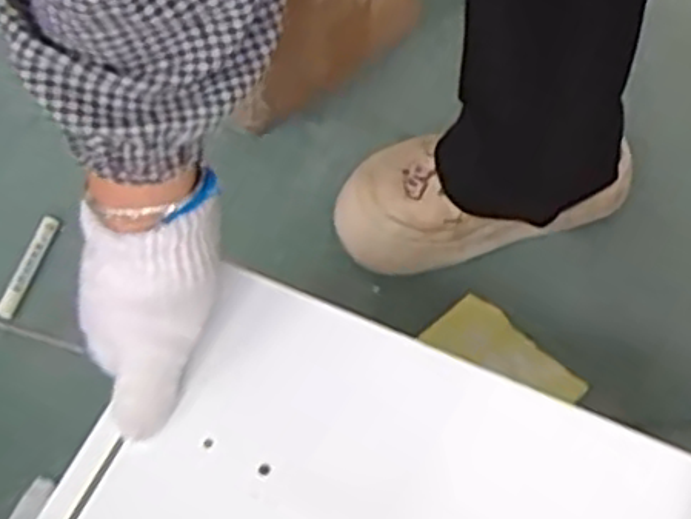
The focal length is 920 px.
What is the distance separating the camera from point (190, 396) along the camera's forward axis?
477 millimetres

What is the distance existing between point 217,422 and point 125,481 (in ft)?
0.17

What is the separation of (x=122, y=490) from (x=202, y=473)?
0.04m

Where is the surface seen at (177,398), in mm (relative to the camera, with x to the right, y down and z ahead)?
(-85, 71, 474)

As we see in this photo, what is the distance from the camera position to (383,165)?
0.76m

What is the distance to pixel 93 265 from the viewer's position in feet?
1.48

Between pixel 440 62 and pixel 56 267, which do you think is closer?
pixel 56 267

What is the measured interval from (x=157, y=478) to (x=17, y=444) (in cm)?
28.4

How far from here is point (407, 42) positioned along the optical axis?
950 millimetres

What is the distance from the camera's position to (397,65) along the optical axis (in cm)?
94.4

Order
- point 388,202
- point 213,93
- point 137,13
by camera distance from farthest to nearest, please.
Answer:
point 388,202 → point 213,93 → point 137,13

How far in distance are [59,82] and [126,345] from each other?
14.0 centimetres

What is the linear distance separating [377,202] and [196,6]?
416 millimetres

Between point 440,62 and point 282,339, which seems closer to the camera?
point 282,339

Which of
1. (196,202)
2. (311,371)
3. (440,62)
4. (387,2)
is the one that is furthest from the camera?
(440,62)

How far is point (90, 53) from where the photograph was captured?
0.35 meters

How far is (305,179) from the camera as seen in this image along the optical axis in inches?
33.57

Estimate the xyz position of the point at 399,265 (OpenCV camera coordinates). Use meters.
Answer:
(0.046, 0.005, 0.768)

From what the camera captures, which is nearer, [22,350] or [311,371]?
[311,371]

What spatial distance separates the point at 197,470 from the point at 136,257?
11.4 cm

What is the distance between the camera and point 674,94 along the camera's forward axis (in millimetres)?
890

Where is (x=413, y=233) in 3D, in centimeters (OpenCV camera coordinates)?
(5.5, -2.1, 74.0)

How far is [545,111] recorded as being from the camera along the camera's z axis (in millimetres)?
628
